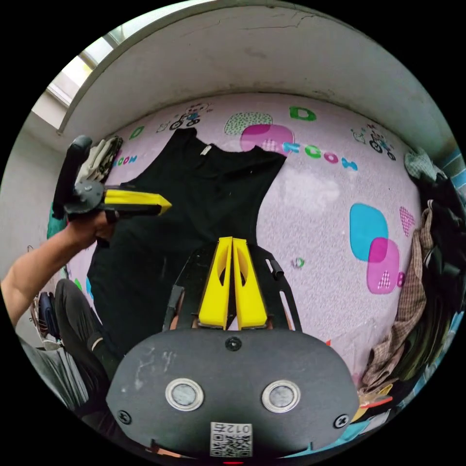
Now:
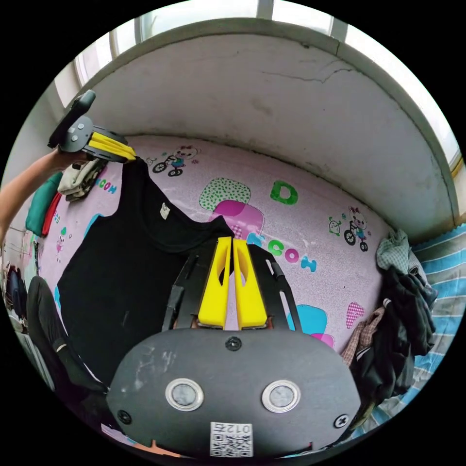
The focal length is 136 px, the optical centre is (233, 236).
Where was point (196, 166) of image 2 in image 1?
[212, 112]
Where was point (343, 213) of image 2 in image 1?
[362, 127]
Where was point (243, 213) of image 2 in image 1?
[271, 130]
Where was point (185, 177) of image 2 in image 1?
[204, 122]
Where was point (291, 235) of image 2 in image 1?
[322, 142]
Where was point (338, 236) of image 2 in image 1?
[365, 144]
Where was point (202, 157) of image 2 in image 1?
[215, 105]
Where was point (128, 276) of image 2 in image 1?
[165, 216]
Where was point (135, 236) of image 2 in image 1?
[167, 177]
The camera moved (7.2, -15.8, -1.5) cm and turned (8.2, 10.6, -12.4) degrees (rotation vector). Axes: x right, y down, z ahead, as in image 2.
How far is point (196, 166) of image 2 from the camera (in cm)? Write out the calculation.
Same point in image 1: (212, 112)
Lens distortion: too large to triangulate
Depth ≈ 42.9 cm
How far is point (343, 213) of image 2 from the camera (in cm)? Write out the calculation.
Same point in image 1: (362, 127)
Lens distortion: too large to triangulate
Depth ≈ 40.1 cm
